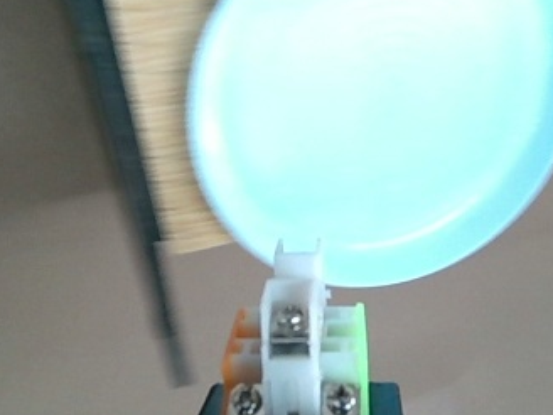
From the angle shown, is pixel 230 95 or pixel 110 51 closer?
pixel 110 51

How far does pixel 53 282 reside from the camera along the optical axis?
48.7 centimetres

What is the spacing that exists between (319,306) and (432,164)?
0.662 ft

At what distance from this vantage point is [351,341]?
13.9 centimetres

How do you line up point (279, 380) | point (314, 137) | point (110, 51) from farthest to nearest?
point (314, 137) > point (110, 51) > point (279, 380)

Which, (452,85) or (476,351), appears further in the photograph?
(476,351)

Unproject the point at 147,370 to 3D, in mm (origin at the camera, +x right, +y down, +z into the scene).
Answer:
(-102, 130, 546)

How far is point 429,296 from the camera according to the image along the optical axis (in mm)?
586

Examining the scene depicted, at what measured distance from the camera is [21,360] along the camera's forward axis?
1.678 feet

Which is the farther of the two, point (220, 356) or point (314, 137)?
point (220, 356)

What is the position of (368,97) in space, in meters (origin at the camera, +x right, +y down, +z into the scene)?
(0.042, -0.051, 0.296)

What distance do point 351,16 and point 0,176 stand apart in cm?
27.4

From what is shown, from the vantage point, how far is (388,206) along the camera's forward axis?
1.074 feet

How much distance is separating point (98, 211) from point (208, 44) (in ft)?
0.797

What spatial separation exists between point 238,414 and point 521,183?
0.247m

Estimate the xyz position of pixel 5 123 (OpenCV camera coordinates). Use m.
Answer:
(-0.168, -0.053, 0.426)

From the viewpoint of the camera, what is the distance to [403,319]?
23.34 inches

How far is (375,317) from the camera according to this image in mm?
583

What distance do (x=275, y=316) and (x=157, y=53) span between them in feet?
0.539

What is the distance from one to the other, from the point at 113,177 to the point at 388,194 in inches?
8.49

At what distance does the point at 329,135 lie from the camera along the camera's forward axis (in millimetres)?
300

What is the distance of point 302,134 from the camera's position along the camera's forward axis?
0.970 feet

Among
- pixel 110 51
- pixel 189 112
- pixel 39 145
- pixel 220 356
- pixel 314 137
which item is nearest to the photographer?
pixel 110 51
